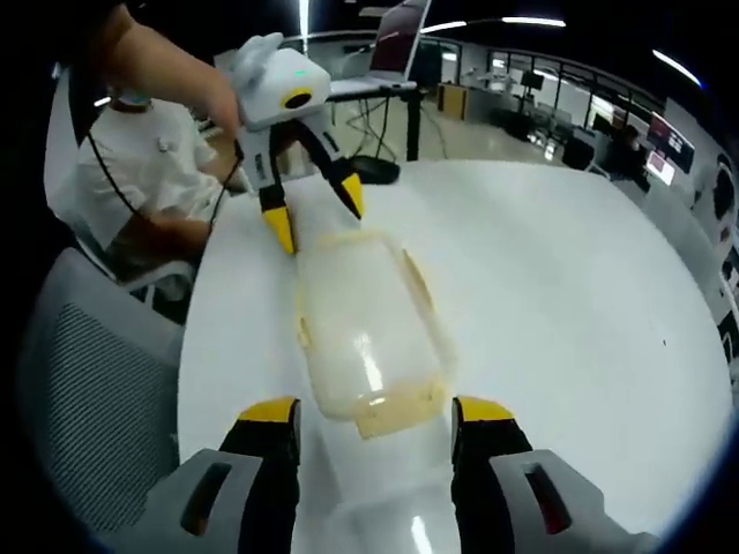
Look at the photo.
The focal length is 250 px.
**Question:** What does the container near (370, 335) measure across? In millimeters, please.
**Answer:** around 119 millimeters

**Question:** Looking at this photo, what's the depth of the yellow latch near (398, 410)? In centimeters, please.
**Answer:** around 16.1 centimeters

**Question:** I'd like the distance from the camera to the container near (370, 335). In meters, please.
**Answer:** around 0.202 meters

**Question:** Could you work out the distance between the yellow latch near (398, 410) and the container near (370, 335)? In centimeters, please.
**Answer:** around 6.7 centimeters

